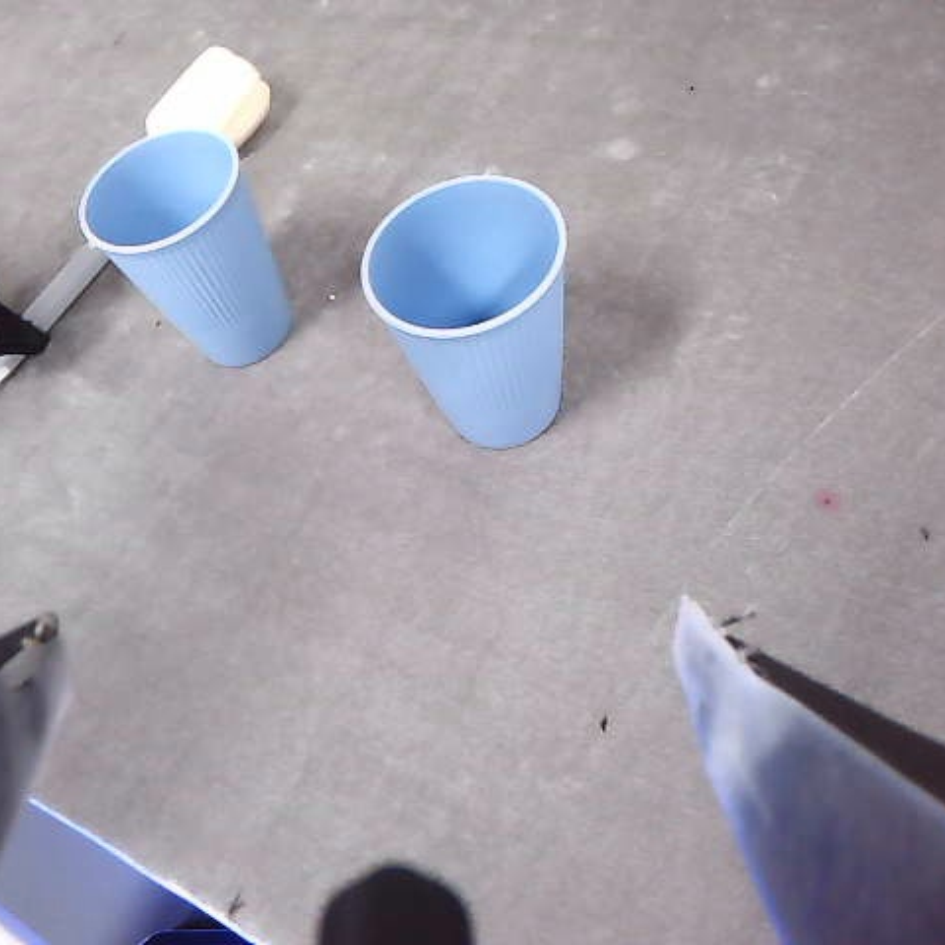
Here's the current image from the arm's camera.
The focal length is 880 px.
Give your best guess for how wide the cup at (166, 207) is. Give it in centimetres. approximately 6.9 centimetres
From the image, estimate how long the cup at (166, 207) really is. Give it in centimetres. approximately 11.9 centimetres
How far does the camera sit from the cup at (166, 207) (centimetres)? approximately 46.4 centimetres
